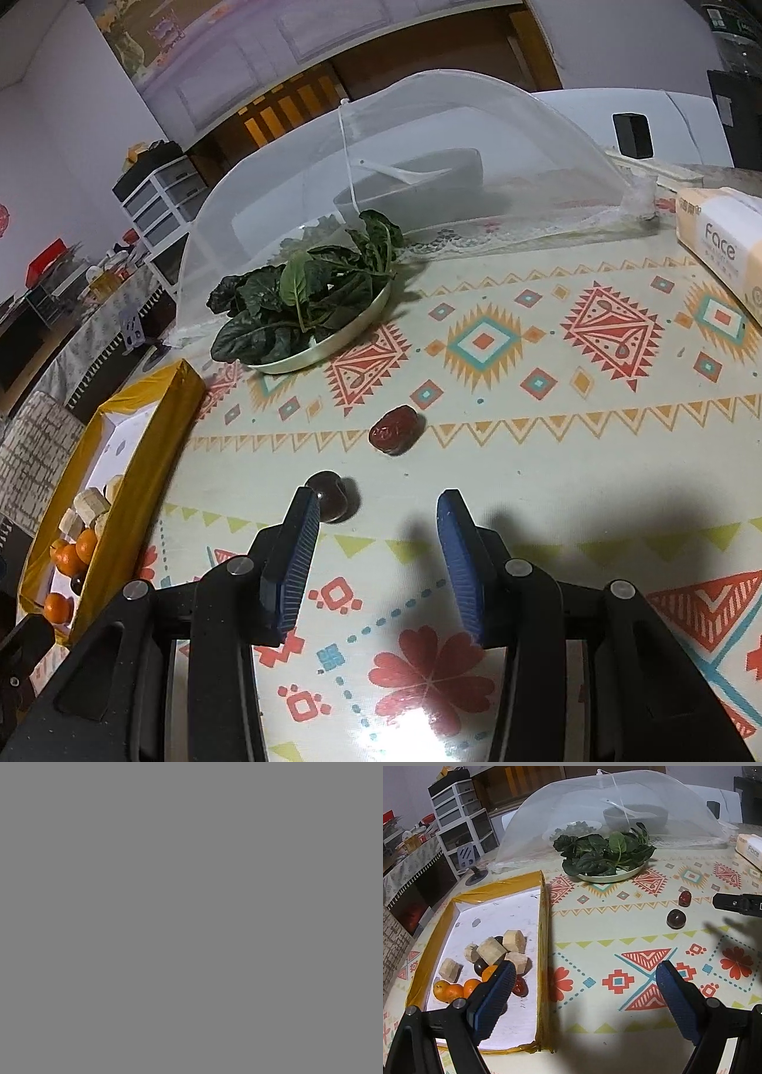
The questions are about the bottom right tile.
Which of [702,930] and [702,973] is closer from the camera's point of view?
[702,973]

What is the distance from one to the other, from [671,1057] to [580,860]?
1.053 ft

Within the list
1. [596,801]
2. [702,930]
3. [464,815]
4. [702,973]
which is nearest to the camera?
[702,973]

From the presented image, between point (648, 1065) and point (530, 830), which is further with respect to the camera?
point (530, 830)

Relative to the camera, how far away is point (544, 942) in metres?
0.249

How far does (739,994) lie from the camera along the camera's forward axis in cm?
15.0

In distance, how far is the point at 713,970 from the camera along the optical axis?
7.31 inches

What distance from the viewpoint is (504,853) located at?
51.1 cm

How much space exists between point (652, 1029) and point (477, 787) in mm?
1820

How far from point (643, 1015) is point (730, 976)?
4.85 inches

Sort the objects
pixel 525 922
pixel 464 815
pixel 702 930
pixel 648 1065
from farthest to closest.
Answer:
pixel 464 815
pixel 525 922
pixel 702 930
pixel 648 1065

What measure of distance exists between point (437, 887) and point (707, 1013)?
188.5 centimetres

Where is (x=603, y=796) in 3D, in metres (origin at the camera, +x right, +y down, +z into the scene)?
(0.087, -0.361, 0.478)

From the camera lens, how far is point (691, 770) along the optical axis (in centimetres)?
90.0

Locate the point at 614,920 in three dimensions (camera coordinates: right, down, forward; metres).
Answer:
(0.064, 0.001, 0.287)

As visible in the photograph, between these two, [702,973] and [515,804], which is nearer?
[702,973]

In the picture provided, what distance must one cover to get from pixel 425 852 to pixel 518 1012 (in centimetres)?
154.0

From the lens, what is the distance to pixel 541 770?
117.6 cm

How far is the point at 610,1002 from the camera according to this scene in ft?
0.649

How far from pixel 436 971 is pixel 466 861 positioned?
0.334 meters

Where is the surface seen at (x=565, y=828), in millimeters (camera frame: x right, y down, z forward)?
(-23, -278, 543)

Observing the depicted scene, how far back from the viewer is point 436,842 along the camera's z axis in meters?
1.203

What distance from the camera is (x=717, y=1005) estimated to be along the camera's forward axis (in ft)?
0.201
